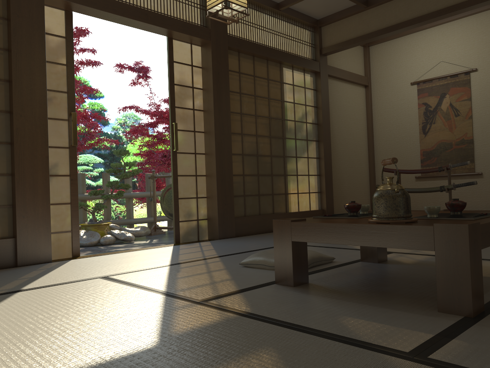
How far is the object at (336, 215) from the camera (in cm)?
256.1
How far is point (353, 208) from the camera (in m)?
2.428
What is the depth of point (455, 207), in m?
2.131
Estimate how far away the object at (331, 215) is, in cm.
257.5
